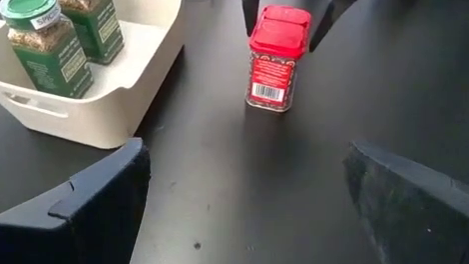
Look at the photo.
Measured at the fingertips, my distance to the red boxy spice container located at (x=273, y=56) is 183mm.
